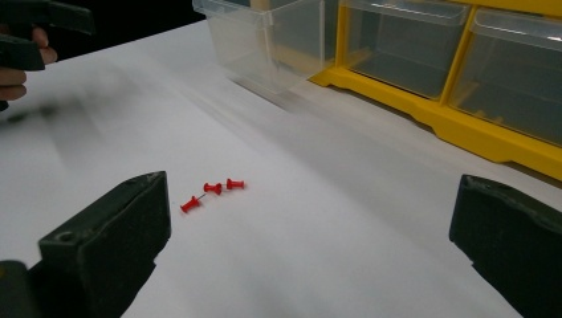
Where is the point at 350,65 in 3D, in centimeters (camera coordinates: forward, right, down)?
(31.6, 7.7, -10.3)

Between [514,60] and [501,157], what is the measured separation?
0.072 metres

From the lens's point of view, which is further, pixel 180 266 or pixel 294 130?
pixel 294 130

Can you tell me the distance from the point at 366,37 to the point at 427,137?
0.114m

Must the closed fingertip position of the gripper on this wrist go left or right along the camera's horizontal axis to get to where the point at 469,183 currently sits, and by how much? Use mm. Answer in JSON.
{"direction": "right", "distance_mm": 47}

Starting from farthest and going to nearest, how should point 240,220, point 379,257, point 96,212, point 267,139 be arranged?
point 267,139, point 240,220, point 379,257, point 96,212

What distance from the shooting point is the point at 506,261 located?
7.4 cm

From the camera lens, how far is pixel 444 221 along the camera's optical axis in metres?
0.194

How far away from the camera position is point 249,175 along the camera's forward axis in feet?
0.800

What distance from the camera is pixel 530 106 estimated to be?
205 millimetres

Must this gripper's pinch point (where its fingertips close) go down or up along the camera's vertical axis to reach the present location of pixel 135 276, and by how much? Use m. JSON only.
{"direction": "down", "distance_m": 0.023}

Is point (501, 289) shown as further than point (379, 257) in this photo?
No

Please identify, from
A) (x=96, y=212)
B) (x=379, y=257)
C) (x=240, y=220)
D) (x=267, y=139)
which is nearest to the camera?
(x=96, y=212)

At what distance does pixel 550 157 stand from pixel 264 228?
20.7cm

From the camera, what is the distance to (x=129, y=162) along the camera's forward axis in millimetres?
270

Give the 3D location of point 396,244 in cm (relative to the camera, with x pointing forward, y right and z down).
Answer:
(18.5, 7.5, 5.5)

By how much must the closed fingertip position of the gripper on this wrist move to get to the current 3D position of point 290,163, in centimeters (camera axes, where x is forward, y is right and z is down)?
(13.8, 0.0, -0.2)

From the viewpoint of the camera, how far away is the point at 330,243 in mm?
191

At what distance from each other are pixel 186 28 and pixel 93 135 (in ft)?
1.123

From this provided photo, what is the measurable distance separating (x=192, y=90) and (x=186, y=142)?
0.107 meters

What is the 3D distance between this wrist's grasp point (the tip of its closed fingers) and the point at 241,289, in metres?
0.099

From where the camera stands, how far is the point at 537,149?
0.207 m

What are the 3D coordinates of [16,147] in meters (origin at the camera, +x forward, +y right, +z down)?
(0.304, -0.280, -0.012)

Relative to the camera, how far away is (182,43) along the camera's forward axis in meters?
0.502

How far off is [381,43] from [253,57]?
124 millimetres

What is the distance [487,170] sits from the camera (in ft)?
0.739

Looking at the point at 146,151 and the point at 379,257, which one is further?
the point at 146,151
